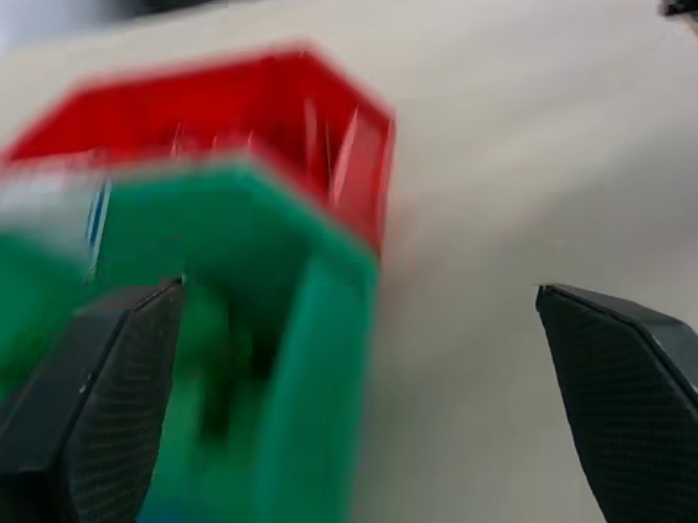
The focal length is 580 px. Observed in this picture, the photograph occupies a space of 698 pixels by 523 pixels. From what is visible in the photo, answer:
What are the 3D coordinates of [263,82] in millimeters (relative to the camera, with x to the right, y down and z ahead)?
(-46, -96, 307)

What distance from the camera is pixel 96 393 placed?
6.3cm

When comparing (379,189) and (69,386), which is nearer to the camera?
(69,386)

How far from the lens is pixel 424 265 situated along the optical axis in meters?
0.264

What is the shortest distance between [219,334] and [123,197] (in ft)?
0.186

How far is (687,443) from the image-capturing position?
2.56 inches

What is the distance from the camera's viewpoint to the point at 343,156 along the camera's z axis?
0.247 m

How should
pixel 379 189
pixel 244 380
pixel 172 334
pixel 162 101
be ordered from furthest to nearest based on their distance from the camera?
pixel 162 101 → pixel 379 189 → pixel 244 380 → pixel 172 334

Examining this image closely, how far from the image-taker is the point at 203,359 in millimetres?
194

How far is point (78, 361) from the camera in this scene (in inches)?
2.58

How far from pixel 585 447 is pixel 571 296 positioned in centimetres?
2.3

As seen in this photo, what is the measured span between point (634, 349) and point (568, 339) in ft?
0.066

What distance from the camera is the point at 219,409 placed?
0.604 feet

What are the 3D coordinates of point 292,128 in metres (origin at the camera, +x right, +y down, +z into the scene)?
(-0.031, -0.073, 0.314)

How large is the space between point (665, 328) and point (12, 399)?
0.259ft

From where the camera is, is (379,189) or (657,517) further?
(379,189)

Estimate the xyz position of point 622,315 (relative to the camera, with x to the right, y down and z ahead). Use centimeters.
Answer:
(3.7, 0.7, 7.9)

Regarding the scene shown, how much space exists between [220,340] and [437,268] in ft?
0.348

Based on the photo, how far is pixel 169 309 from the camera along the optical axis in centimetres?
9.3

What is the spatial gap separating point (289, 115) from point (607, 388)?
0.259m

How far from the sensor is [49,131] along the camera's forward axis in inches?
11.85

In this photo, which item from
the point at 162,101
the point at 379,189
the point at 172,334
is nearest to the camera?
the point at 172,334
